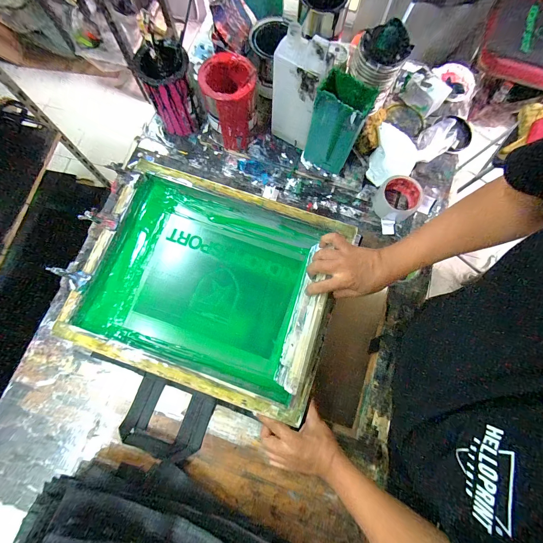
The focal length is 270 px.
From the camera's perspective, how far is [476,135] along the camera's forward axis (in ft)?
5.362

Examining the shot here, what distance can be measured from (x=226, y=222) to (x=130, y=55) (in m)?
1.347

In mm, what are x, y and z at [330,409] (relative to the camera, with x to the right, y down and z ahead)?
(120, 278, 544)

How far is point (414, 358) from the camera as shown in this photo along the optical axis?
53.3 cm

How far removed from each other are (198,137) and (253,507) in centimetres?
78.9

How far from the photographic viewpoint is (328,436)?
46.9 cm

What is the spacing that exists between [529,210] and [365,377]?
0.388 m

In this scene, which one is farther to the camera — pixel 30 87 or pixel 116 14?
pixel 30 87

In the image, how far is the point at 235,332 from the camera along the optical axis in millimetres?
559

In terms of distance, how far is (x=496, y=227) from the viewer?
36.8 centimetres

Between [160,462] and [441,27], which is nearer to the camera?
[160,462]

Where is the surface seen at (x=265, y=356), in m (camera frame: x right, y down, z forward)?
(-0.012, 0.171, 0.543)

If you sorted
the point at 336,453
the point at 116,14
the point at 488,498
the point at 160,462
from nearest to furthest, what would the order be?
1. the point at 488,498
2. the point at 336,453
3. the point at 160,462
4. the point at 116,14

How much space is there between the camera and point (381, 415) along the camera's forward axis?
1.744 ft

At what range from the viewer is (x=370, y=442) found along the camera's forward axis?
1.712 ft

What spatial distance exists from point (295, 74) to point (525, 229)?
43.2 cm

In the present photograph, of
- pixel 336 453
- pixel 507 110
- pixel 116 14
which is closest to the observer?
pixel 336 453

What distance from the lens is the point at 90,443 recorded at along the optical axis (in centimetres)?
51.5

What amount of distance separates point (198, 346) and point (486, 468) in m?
0.464

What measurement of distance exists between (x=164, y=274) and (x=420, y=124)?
707mm

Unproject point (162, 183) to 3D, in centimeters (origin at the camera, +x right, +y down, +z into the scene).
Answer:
(-24.8, -20.0, 61.4)

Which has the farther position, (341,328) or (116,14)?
(116,14)

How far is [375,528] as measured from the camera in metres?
0.361
